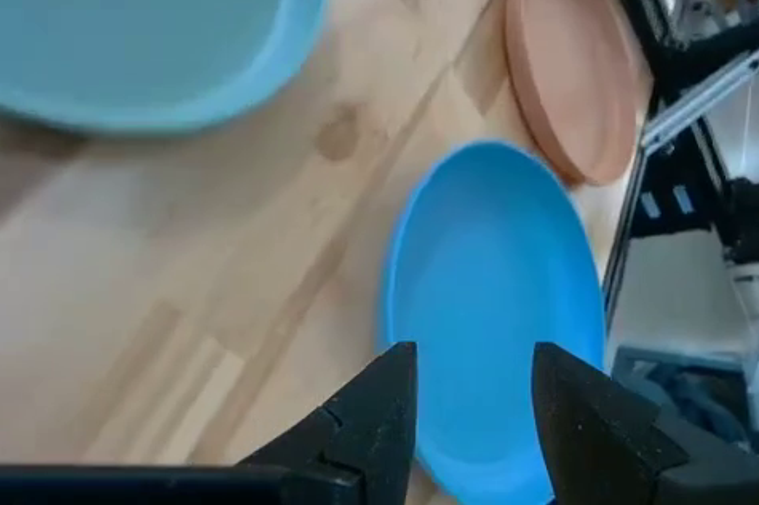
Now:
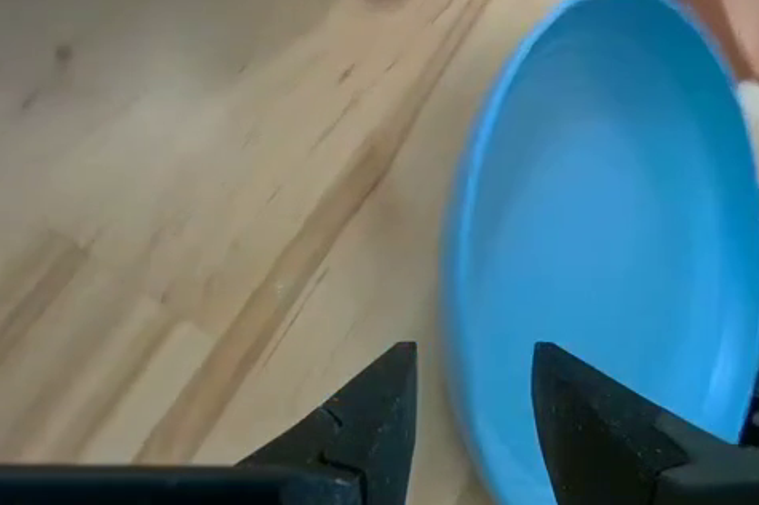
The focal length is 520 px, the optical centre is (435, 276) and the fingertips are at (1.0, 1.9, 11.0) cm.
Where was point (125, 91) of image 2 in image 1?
[196, 223]
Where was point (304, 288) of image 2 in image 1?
[294, 331]
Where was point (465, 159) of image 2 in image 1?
[389, 247]
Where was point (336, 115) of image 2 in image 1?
[310, 226]
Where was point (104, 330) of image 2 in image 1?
[187, 357]
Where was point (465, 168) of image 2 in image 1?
[389, 252]
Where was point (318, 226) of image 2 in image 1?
[302, 293]
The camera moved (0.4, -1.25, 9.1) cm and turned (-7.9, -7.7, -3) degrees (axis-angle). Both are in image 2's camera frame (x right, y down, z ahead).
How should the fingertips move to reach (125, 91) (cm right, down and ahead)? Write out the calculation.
In image 1: (196, 223)
Lens distortion: small
Corrected for the turn = (196, 223) rotated by (7.9, 7.7, 3) degrees = (276, 143)
Disparity in x = 276 - 125 = 151 px
Pixels from centre = 276 - 435 = -159 px
Depth = (focal length * move right - pixels from centre * move ahead) / disparity = (520 * 0.4 - (-159) * 9.1) / 151 = (208 - (-1446.9)) / 151 = 1654.9 / 151 = 11.0 cm
Right of the camera = (x - centre x) * depth / focal length = (125 - 435) * 11.0 / 520 = -6.6 cm
Down from the camera = (y - centre y) * depth / focal length = (91 - 276) * 11.0 / 520 = -3.9 cm
From the fingertips = (right, down, depth) - fingertips = (-6.6, -3.9, 11.0) - (1.0, 1.9, 11.0) = (-7.6, -5.8, 0.0) cm
Between the fingers? no
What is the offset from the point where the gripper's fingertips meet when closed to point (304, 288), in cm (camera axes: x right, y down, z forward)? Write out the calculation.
In image 1: (294, 331)
Lens distortion: small
Corrected for the turn = (294, 331) rotated by (7.9, 7.7, 3) degrees = (367, 253)
Disparity in x = 367 - 304 = 63 px
Pixels from centre = 367 - 435 = -68 px
Depth = (focal length * move right - pixels from centre * move ahead) / disparity = (520 * 0.4 - (-68) * 9.1) / 63 = (208 - (-618.8)) / 63 = 826.8 / 63 = 13.1 cm
Right of the camera = (x - centre x) * depth / focal length = (304 - 435) * 13.1 / 520 = -3.3 cm
Down from the camera = (y - centre y) * depth / focal length = (288 - 276) * 13.1 / 520 = 0.3 cm
From the fingertips = (right, down, depth) - fingertips = (-3.3, 0.3, 13.1) - (1.0, 1.9, 11.0) = (-4.3, -1.6, 2.1) cm
Between the fingers? no
